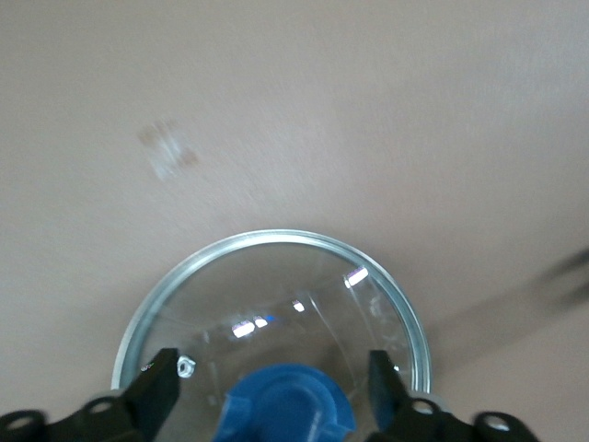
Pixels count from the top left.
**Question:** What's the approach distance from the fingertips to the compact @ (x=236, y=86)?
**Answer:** This photo doesn't show any compact.

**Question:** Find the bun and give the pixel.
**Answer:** I can't find the bun in this picture.

**Question:** Is the lid @ (x=275, y=319) higher or lower than the gripper's aim point in the wrist camera, and by what distance?
**Answer:** For the arm to point straight at the lid @ (x=275, y=319), its up/down shift in the gripper's own frame is 0.007 meters up.

